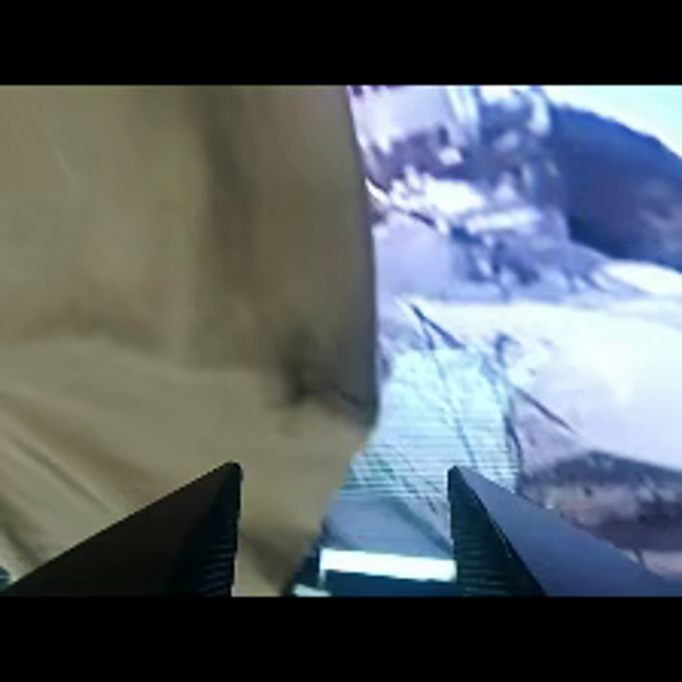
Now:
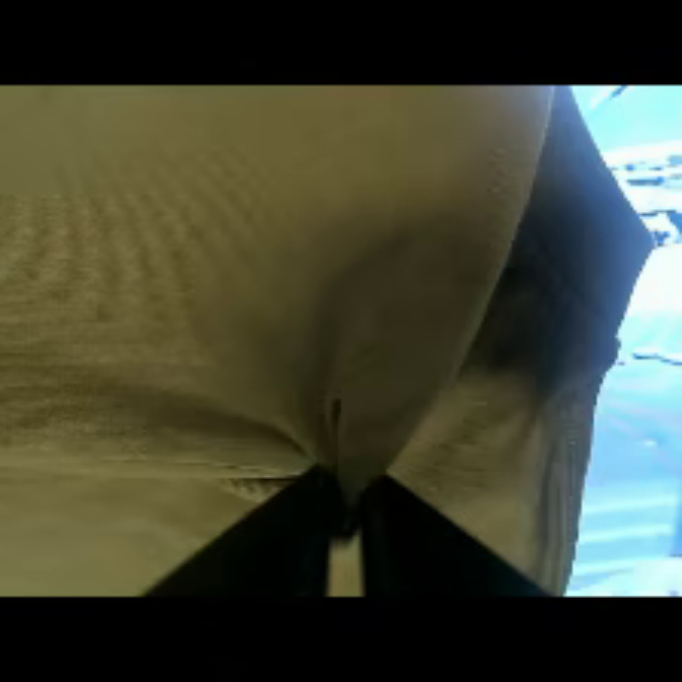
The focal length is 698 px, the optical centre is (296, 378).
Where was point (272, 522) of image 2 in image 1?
on the gripper
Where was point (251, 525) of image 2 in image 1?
on the gripper
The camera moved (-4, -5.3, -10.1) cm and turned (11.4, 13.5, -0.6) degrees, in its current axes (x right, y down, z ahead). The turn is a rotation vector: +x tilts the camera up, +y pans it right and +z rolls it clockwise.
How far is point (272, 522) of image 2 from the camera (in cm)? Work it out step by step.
Same point in image 1: it moves with the camera, so can't triangulate
Depth by eye ≈ 12.9 cm
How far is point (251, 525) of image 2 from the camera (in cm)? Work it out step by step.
Same point in image 1: it moves with the camera, so can't triangulate
Depth by eye ≈ 12.7 cm
